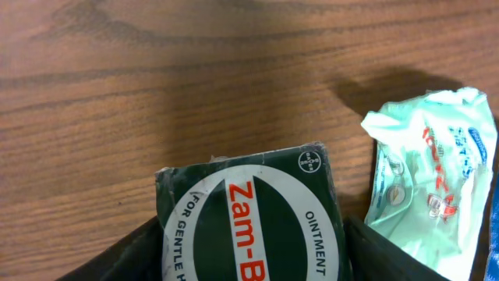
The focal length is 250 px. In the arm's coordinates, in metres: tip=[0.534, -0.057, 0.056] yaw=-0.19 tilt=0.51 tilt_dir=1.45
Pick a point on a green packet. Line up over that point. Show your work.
Green packet: pixel (250, 218)
Going straight down, the gripper lands at: (248, 230)
Error right in the picture ≈ 0.001 m
Error up in the picture ≈ 0.009 m
Picture right, in the arm's axes = (cos(yaw), sin(yaw)) = (cos(-0.19), sin(-0.19)) = (0.982, -0.189)
Picture up, in the arm's axes = (-sin(yaw), cos(yaw)) = (0.189, 0.982)
Move = error right × picture right + error up × picture up = 0.001 × (0.982, -0.189) + 0.009 × (0.189, 0.982) = (0.003, 0.009) m
Target = tip + move = (0.534, -0.057) + (0.003, 0.009) = (0.537, -0.048) m
Length of the move = √(0.003² + 0.009²) = 0.009 m
Lined up to begin with (within 0.02 m)? 0.009 < 0.02, so yes
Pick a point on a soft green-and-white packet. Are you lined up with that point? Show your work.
Soft green-and-white packet: pixel (433, 132)
Going straight down, the gripper lands at: (248, 230)
Error right in the picture ≈ 0.084 m
Error up in the picture ≈ 0.040 m
Picture right, in the arm's axes = (cos(yaw), sin(yaw)) = (cos(-0.19), sin(-0.19)) = (0.982, -0.189)
Picture up, in the arm's axes = (-sin(yaw), cos(yaw)) = (0.189, 0.982)
Move = error right × picture right + error up × picture up = 0.084 × (0.982, -0.189) + 0.040 × (0.189, 0.982) = (0.090, 0.023) m
Target = tip + move = (0.534, -0.057) + (0.090, 0.023) = (0.624, -0.034) m
Length of the move = √(0.090² + 0.023²) = 0.093 m
Lined up (within 0.02 m)? 0.093 ≥ 0.02, so no
